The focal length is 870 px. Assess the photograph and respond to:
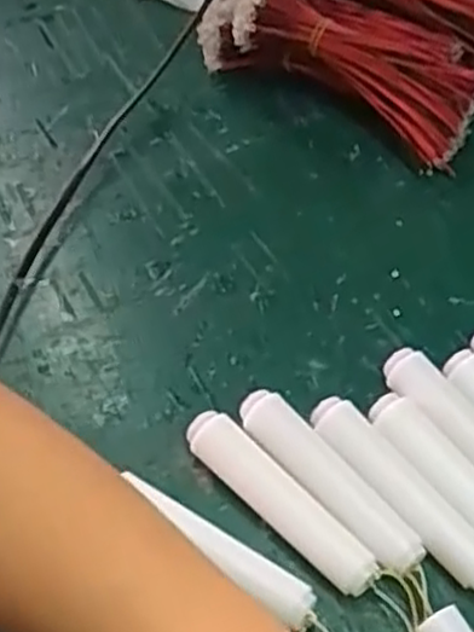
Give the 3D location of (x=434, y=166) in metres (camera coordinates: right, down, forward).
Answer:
(0.102, -0.077, 0.441)

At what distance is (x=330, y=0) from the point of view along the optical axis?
1.561 feet

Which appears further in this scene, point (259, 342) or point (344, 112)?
point (344, 112)

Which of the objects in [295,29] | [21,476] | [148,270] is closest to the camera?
[21,476]

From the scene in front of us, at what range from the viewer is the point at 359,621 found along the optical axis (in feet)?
1.002

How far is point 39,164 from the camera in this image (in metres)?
0.472

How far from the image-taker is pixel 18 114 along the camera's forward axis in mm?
503

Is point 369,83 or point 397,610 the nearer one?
point 397,610

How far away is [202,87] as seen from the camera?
1.654 ft

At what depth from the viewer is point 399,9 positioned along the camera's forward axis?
1.558 ft

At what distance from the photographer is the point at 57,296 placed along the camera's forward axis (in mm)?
410

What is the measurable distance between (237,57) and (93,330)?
19.3 cm

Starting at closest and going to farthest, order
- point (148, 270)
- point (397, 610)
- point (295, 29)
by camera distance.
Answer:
point (397, 610), point (148, 270), point (295, 29)

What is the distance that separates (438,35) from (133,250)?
0.659 feet

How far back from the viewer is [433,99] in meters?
0.442

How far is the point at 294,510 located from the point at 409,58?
244mm

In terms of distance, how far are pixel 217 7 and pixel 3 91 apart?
0.456ft

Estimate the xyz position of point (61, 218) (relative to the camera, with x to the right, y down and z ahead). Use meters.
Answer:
(-0.089, -0.050, 0.441)

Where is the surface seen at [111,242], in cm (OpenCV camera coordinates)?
(-6.2, -3.7, 43.5)

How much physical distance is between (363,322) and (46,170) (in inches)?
7.66

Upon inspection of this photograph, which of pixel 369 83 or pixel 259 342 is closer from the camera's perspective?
pixel 259 342

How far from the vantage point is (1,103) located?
1.679 feet

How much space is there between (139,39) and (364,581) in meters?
0.376
